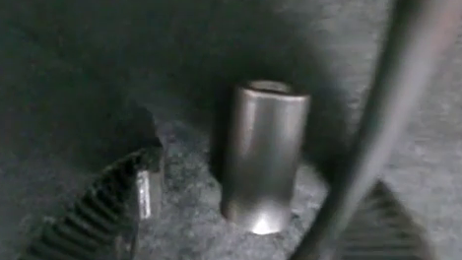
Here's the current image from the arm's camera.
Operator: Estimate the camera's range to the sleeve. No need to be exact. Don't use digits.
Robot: ten centimetres
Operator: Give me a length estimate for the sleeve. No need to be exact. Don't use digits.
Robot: three centimetres
